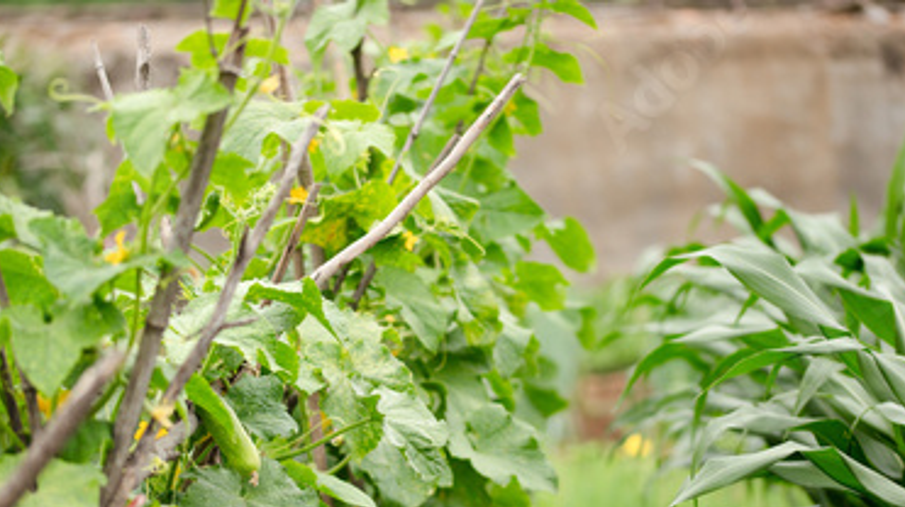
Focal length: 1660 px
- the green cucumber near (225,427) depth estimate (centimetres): 204.1
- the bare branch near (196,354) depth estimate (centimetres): 185.8
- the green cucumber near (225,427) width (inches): 1.4
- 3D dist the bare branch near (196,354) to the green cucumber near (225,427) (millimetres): 202
